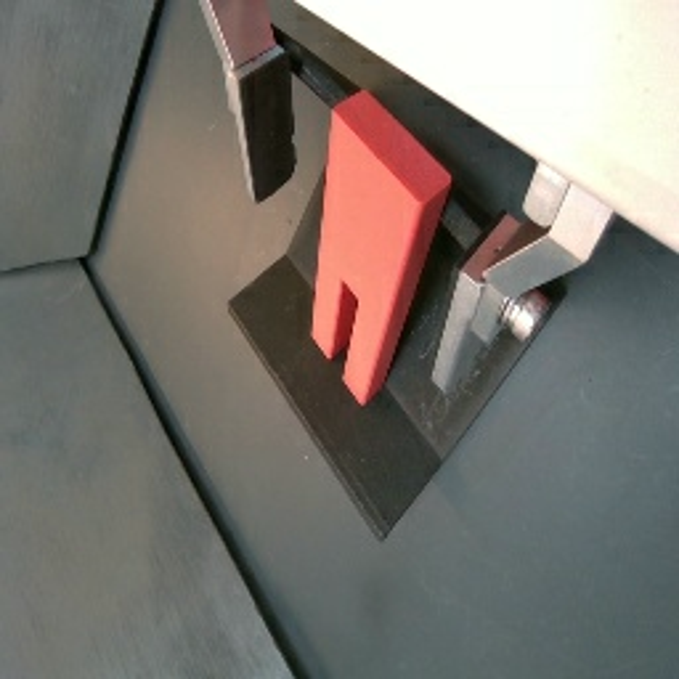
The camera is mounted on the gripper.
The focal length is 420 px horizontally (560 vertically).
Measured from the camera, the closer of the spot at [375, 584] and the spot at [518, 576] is the spot at [518, 576].
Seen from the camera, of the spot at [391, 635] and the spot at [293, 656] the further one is the spot at [293, 656].
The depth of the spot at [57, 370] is 33 cm.
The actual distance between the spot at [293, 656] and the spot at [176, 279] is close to 21 cm.
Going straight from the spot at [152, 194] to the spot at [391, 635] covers 28 cm.
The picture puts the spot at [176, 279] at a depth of 30 cm.
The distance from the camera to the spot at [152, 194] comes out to 31 cm.
